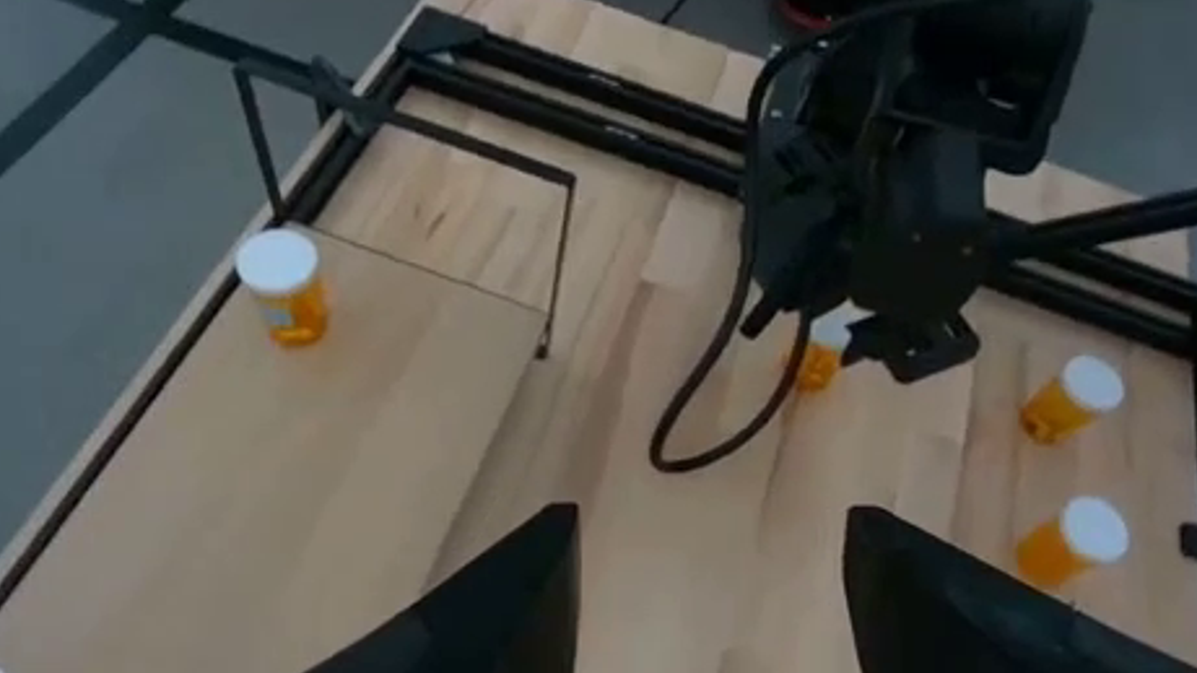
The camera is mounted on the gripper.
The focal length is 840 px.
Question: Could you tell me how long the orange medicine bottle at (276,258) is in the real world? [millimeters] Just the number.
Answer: 74

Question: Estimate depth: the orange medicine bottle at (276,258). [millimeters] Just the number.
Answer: 487

